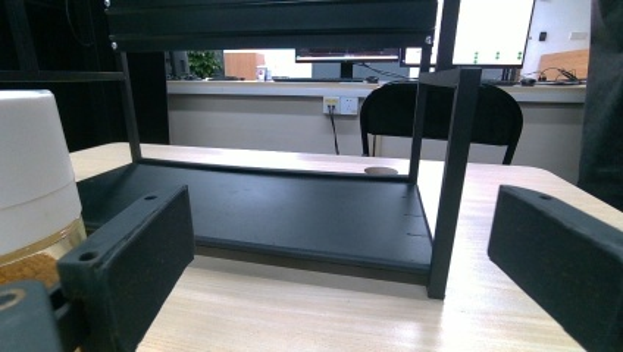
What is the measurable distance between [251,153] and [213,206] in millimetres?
294

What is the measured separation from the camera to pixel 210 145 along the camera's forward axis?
1.78m

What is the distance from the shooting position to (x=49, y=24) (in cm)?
127.4

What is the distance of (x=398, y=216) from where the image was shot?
0.941 feet

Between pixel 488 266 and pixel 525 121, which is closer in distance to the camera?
pixel 488 266

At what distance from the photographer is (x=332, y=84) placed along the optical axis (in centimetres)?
158.2

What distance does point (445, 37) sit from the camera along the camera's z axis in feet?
0.70

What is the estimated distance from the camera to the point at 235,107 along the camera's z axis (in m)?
1.69

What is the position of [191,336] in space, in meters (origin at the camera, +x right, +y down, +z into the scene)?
(-0.064, 0.087, 0.171)

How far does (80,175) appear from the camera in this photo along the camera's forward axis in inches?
17.27

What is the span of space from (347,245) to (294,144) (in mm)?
1470

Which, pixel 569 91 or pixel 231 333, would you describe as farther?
pixel 569 91

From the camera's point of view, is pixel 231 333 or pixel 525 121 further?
pixel 525 121

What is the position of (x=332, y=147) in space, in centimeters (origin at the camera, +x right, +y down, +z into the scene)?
(10.9, -14.6, 164.7)

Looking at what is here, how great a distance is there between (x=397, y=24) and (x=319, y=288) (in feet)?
0.84

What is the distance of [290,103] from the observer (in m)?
1.63

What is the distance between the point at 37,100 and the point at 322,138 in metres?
1.56

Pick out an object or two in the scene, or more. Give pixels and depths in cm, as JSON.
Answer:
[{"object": "jar", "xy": [33, 182], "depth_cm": 9.7}]
